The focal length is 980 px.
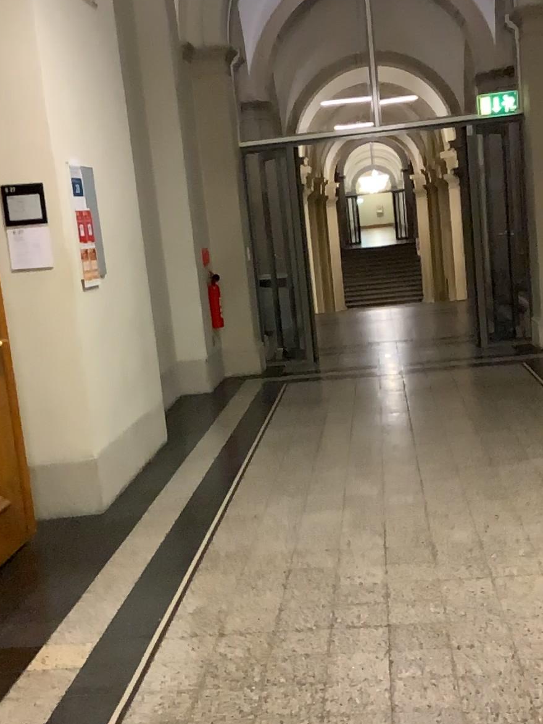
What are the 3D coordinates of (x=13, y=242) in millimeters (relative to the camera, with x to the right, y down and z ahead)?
(-1276, -591, 4881)

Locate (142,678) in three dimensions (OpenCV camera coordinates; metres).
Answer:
(-0.42, 1.02, 3.19)

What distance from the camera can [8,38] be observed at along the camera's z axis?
5.00 metres

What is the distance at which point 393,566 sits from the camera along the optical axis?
3964mm

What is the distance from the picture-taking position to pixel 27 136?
494 centimetres

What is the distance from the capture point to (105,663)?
10.9ft

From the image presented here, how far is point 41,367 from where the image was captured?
16.4ft

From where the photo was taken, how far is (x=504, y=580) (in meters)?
3.69

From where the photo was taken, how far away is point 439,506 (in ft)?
15.3

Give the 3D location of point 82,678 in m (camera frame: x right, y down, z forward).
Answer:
(-0.62, 1.04, 3.24)

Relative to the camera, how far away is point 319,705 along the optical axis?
2.90 m

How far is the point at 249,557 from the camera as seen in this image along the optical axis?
424cm
